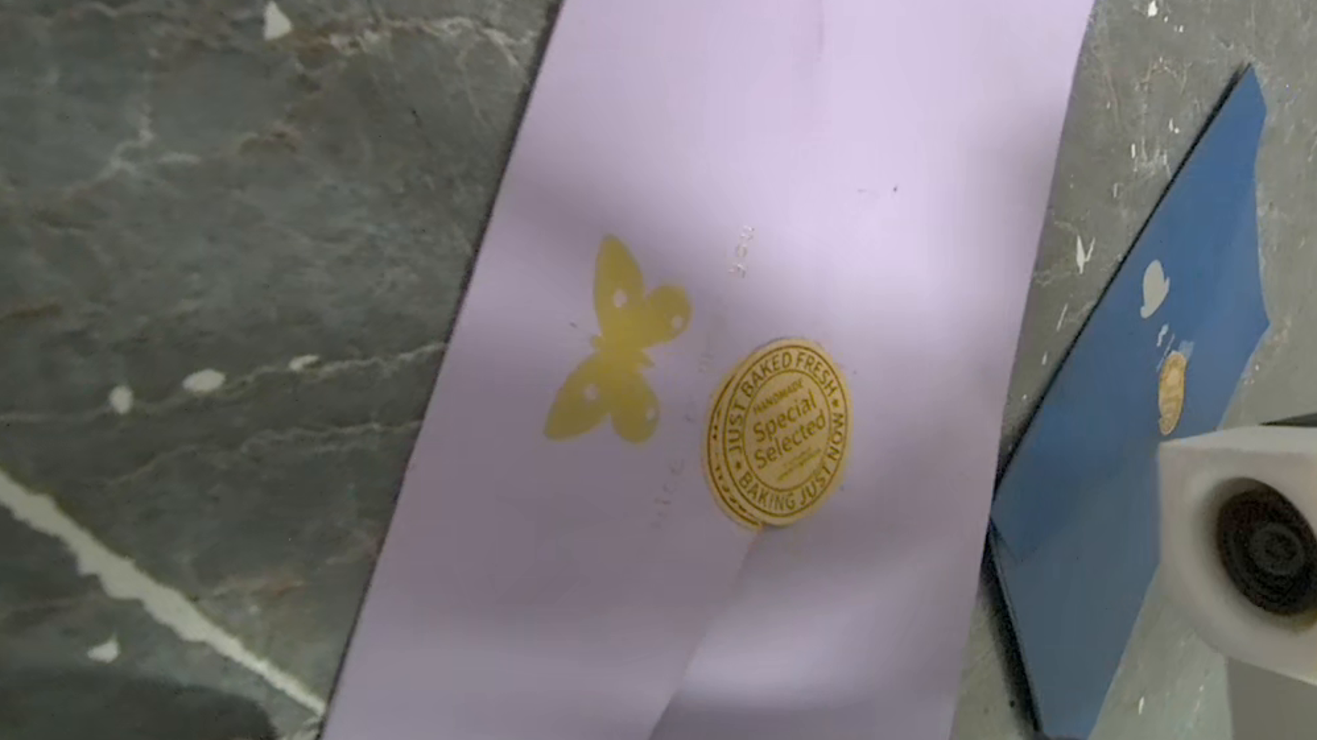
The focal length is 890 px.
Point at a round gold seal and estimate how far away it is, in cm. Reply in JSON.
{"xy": [783, 399], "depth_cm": 15.1}
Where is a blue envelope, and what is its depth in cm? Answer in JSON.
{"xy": [1169, 338], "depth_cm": 28.1}
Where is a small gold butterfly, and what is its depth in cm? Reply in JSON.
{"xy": [642, 317], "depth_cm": 12.7}
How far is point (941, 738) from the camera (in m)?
0.200
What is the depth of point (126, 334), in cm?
8.2
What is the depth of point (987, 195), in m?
0.195
